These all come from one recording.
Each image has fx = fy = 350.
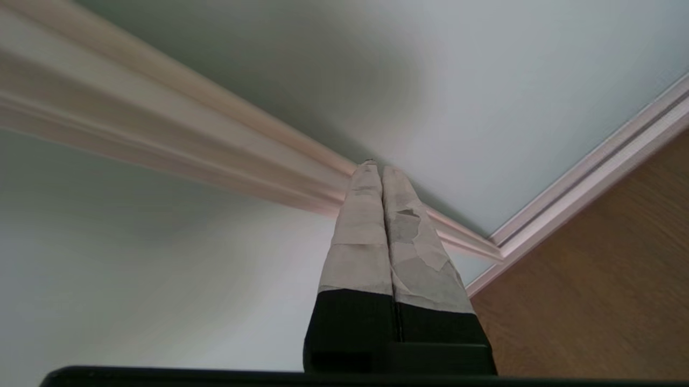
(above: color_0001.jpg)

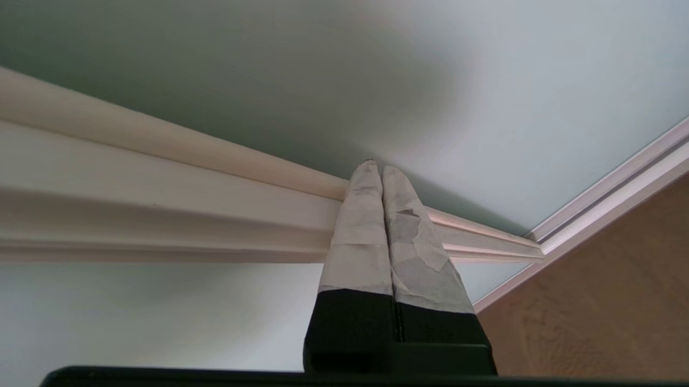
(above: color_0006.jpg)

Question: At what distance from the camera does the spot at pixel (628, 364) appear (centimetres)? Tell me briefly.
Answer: The camera is 55 cm from the spot at pixel (628, 364).

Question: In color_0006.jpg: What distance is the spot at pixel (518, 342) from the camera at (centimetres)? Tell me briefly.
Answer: 63 cm, roughly.

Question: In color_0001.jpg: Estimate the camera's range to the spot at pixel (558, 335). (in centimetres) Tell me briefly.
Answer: I'd say 63 cm.

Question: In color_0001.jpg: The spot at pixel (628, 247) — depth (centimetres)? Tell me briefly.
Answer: Depth: 62 cm.

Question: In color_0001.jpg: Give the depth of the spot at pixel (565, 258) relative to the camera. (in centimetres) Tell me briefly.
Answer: Approximately 66 cm.

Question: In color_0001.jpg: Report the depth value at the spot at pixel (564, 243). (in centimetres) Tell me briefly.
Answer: The camera is 66 cm from the spot at pixel (564, 243).

